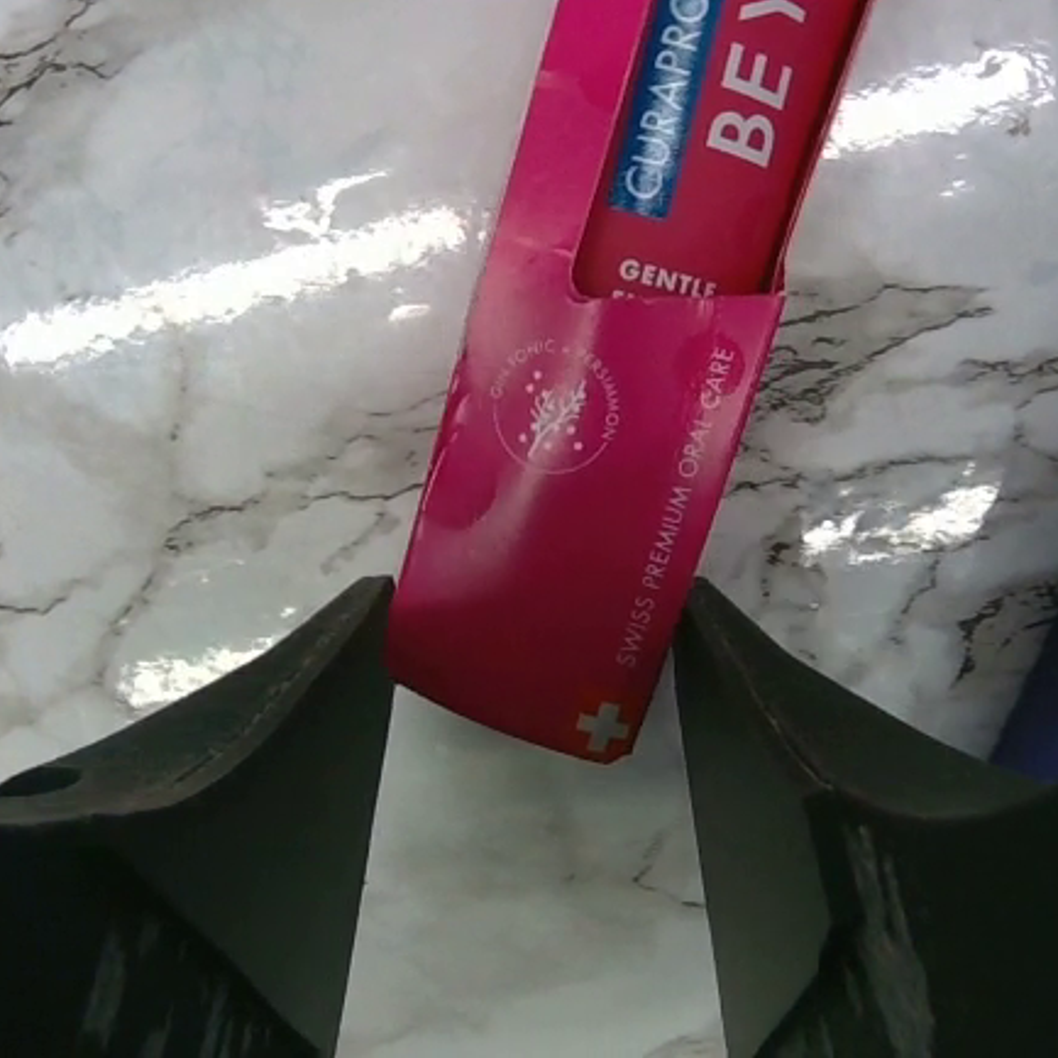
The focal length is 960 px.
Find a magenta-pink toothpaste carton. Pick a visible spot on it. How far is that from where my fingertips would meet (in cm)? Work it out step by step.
Where the fingertips would meet: pixel (531, 604), depth ≈ 14.9 cm
Magenta-pink toothpaste carton: pixel (626, 350), depth ≈ 11.2 cm
Ahead = object depth - fingertip depth = 11.2 - 14.9 = -3.7 cm
Right of the fingertips ≈ 1.3 cm
Down from the fingertips ≈ -3.4 cm
Distance = √(ahead² + right² + down²) = √((-3.7)² + 1.3² + (-3.4)²) = 5.2 cm
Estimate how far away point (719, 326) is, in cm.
11.1
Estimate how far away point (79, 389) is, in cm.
15.8
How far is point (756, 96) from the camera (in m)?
0.112
